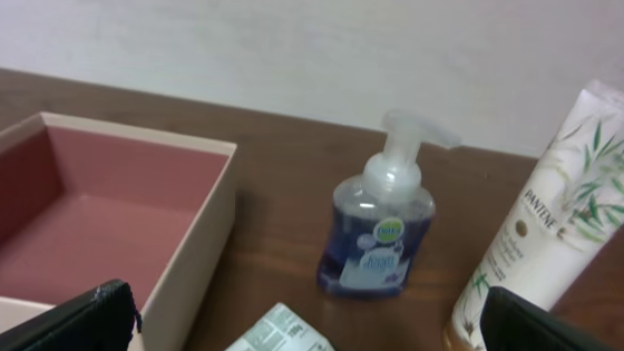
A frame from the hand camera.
In terms of distance from the camera, by what margin does the spot at pixel column 129, row 8 exceed the spot at pixel column 464, row 202?
Looks like 7.5 centimetres.
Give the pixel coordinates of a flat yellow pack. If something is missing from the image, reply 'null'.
null
Find out if the white tube is farther than 13 centimetres from the camera
If something is missing from the image, reply 'null'.
Yep
What's the camera depth reading for the blue pump bottle? If something is missing from the image, reply 'null'.
It's roughly 26.4 centimetres from the lens.
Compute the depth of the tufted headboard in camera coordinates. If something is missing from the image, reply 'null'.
null
